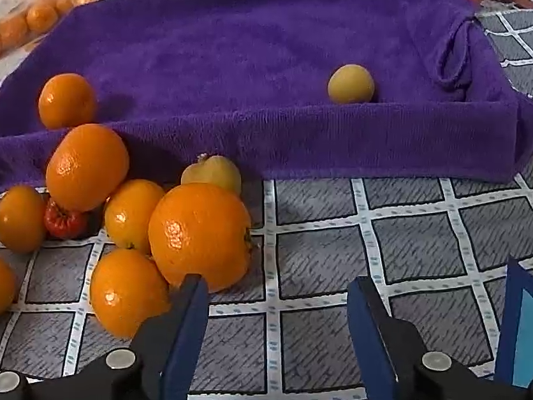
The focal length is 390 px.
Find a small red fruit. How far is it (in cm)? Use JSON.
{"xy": [65, 219], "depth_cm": 17.2}
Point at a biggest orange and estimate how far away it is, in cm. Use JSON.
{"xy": [201, 235], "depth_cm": 13.5}
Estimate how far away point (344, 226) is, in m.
0.169
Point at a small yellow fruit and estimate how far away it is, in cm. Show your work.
Pixel: (350, 83)
Opposite edges: (328, 84), (374, 84)
Apparent size = 374 - 328 = 46 px
Physical size ≈ 2.5 cm
Distance = focal length × physical size / apparent size = 390 × 2.5 / 46 = 21.2 cm
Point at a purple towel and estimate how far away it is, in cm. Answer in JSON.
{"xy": [257, 58], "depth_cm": 26.2}
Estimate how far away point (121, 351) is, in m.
0.076
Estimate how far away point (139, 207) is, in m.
0.158
